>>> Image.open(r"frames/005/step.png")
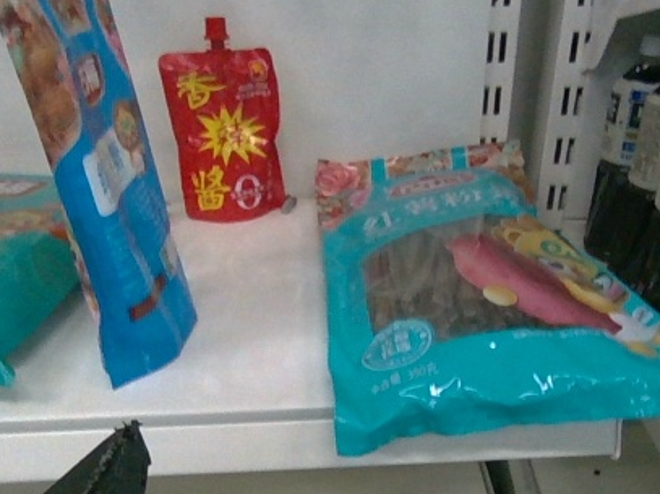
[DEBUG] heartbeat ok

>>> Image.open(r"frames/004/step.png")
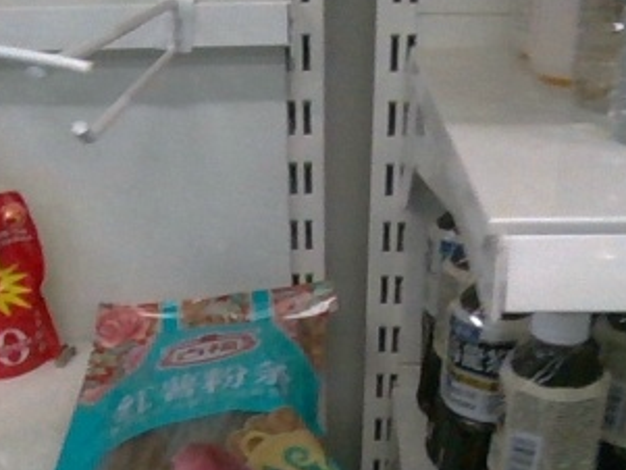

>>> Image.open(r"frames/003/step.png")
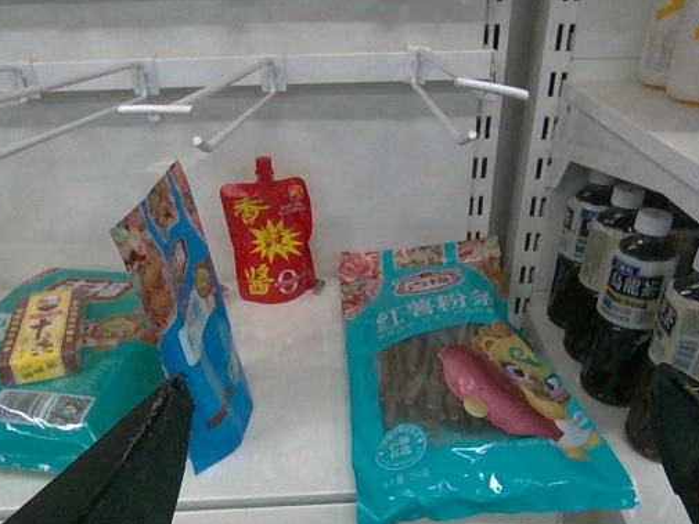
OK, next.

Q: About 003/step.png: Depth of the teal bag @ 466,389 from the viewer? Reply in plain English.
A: The camera depth at the teal bag @ 466,389 is 46.5 cm.
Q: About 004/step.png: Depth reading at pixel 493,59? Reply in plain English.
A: Looking through the camera, pixel 493,59 is about 60.3 cm away.
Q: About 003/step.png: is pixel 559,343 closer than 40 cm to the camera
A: nope
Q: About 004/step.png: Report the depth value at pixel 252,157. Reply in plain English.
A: Pixel 252,157 lies at roughly 68.4 cm from the camera.
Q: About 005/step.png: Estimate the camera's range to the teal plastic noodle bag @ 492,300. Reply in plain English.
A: The teal plastic noodle bag @ 492,300 has a depth from the camera of 37.8 cm.
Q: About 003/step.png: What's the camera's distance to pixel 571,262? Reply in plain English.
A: Pixel 571,262 is at a depth of 66.5 cm.
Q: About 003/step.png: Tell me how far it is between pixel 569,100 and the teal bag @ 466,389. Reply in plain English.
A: The estimated distance from the teal bag @ 466,389 to pixel 569,100 is 34.7 cm.
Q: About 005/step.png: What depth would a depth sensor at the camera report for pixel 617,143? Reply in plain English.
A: Pixel 617,143 has a depth from the camera of 60.3 cm.
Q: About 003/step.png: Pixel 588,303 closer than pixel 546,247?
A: yep
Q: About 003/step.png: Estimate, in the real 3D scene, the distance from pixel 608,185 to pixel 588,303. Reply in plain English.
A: The estimated distance from pixel 588,303 to pixel 608,185 is 13.9 cm.
